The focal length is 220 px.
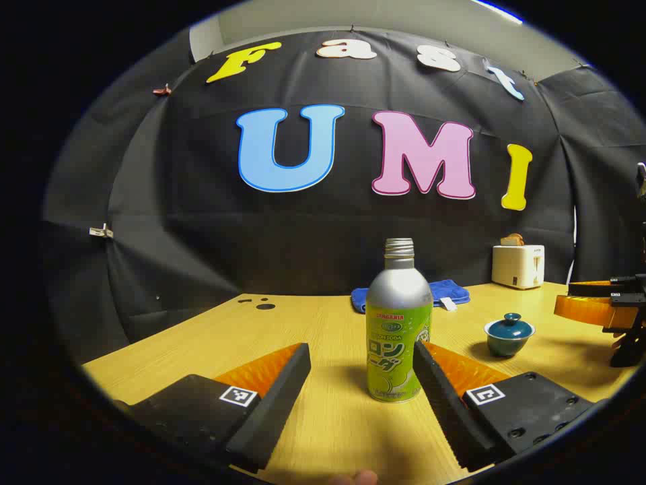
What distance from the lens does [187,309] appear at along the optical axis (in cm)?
55.1

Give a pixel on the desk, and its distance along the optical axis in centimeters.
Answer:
(307,323), 40.4 centimeters

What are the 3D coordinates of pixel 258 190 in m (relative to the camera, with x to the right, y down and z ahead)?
(-0.174, -0.151, 0.535)

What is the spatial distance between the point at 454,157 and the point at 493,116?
36.2 centimetres

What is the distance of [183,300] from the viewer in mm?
547

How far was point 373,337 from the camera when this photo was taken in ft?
0.53

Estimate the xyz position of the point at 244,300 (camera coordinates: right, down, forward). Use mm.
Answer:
(-229, 182, 567)

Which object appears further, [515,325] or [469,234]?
[469,234]

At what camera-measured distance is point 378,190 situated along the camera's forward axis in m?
0.53

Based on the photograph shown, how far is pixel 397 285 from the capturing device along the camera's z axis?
0.510 feet

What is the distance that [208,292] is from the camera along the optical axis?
22.75 inches

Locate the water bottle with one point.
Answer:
[398, 330]

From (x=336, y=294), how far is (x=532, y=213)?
2.789 feet

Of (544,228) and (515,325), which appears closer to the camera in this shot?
(515,325)

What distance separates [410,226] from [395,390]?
19.78 inches

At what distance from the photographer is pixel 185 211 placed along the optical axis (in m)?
0.55

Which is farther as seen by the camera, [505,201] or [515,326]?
[505,201]

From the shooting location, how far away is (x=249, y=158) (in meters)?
0.52

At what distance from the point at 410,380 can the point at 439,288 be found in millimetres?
493
